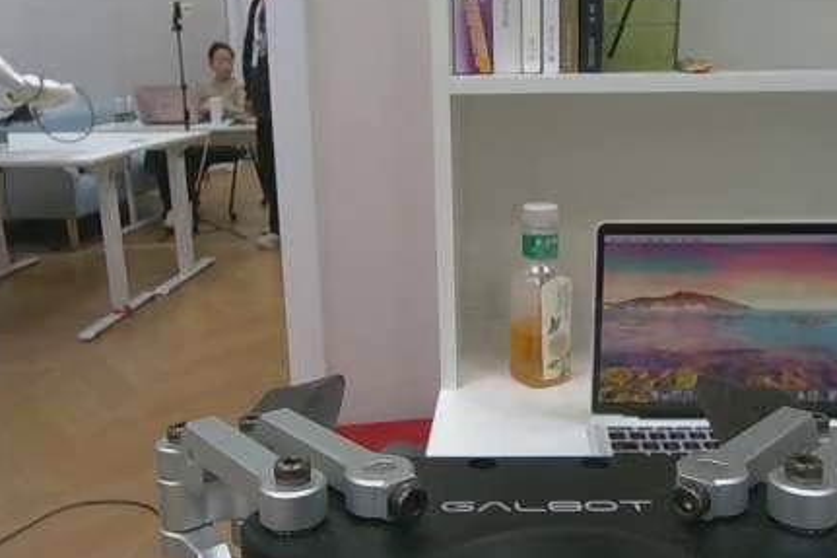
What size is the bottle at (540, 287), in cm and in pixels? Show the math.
Real span ≈ 20.3 cm
Edge pixels: (540, 203), (540, 385)
Span in pixels = 385 - 203 = 182 px
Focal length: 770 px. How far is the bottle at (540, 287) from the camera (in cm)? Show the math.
Depth = focal length × real span / span in pixels = 770 × 20.3 / 182 = 85.9 cm
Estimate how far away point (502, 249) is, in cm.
106.4
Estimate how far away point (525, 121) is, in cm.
102.6
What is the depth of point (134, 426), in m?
2.335
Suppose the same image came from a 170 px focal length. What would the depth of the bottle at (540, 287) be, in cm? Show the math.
Depth = focal length × real span / span in pixels = 170 × 20.3 / 182 = 19.0 cm
